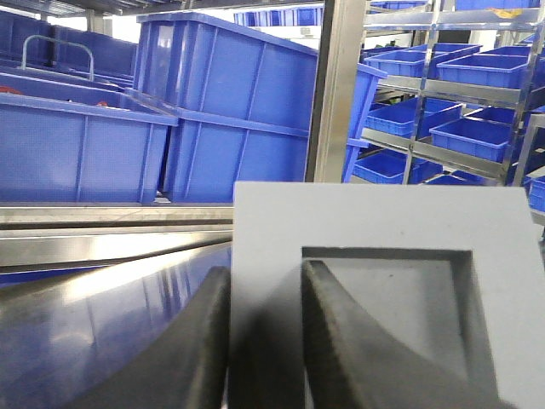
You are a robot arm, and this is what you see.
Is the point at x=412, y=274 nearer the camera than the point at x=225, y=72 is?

yes

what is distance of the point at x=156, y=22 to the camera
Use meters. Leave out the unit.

0.838

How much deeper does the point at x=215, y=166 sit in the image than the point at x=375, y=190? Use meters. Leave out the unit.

0.652

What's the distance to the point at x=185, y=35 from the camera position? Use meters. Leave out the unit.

0.713

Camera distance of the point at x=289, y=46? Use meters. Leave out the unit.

0.777

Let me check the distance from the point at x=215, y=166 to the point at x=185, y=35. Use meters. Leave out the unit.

0.234

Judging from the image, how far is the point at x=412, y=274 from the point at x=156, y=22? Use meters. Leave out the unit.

0.838

